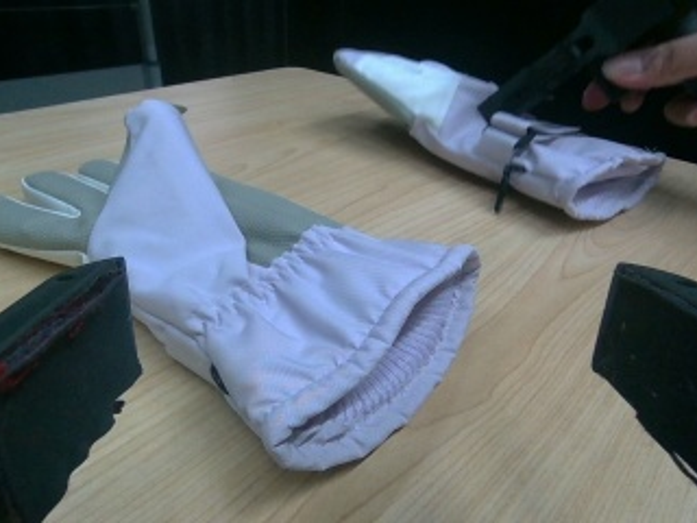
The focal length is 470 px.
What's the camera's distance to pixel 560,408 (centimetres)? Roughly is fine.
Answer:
17 centimetres
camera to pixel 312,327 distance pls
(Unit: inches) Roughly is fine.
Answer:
6 inches
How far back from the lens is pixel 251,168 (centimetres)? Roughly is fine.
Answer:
34 centimetres
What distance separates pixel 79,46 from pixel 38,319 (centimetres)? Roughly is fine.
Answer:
148 centimetres
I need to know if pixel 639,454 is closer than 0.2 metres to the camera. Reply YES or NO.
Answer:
YES
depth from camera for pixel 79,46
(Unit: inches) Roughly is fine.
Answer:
49 inches
